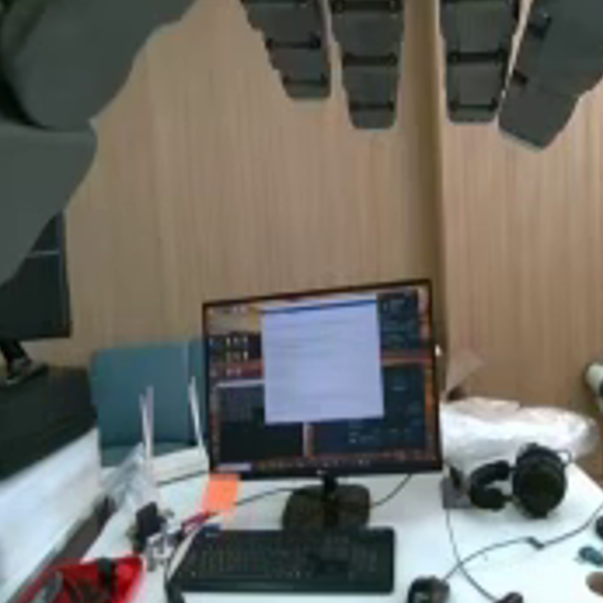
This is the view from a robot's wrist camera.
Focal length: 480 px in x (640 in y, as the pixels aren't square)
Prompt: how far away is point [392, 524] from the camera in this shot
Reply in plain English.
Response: The distance from the camera to point [392, 524] is 102.9 centimeters.

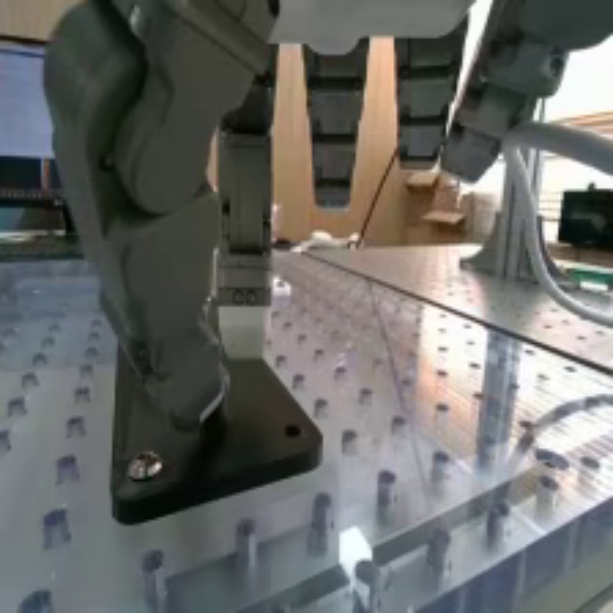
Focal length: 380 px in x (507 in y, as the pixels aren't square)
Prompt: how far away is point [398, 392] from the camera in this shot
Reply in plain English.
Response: The distance from the camera to point [398, 392] is 18.2 centimeters.

